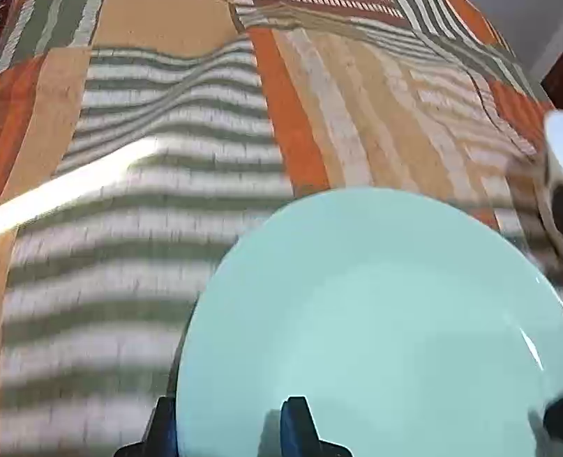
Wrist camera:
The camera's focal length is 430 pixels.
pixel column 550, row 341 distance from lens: 0.167 meters
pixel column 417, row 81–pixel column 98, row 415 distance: 0.301 meters
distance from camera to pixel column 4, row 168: 0.208 meters
